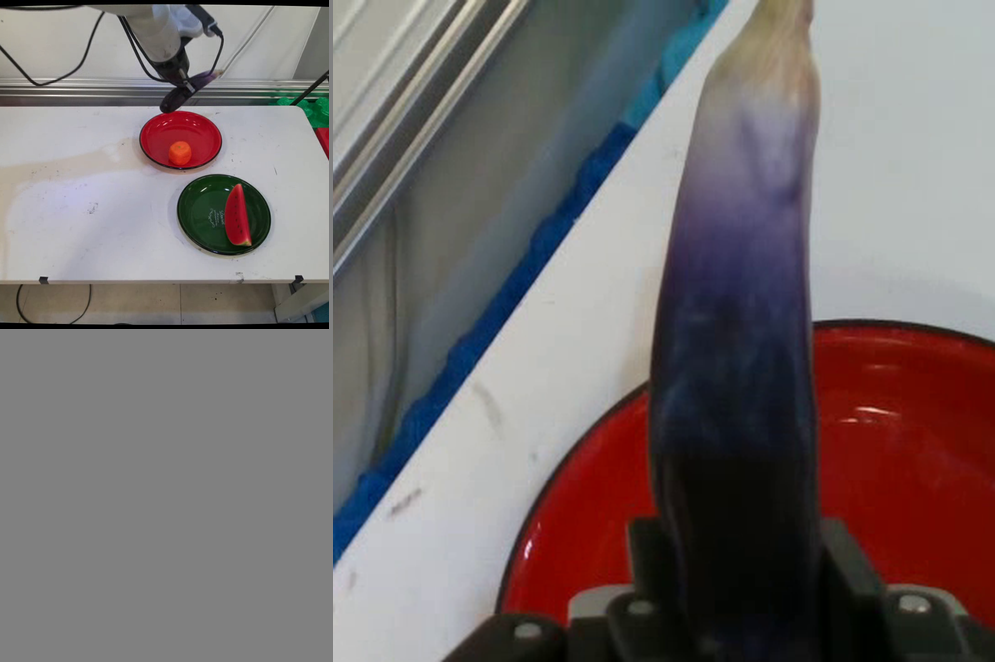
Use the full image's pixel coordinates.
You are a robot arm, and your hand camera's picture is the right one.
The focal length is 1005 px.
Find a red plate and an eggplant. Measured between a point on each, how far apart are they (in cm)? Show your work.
Red plate: at (955, 452), depth ≈ 36.1 cm
Eggplant: at (737, 383), depth ≈ 15.1 cm
Gap across the image ≈ 11.7 cm
Depth gap = 36.1 - 15.1 = 21.0 cm
Distance = sqrt(gap across the image^2 + depth gap^2) = sqrt(11.7^2 + 21.0^2) = 24.0 cm
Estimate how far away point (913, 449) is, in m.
0.367
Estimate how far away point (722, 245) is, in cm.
15.0
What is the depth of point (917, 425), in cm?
36.5
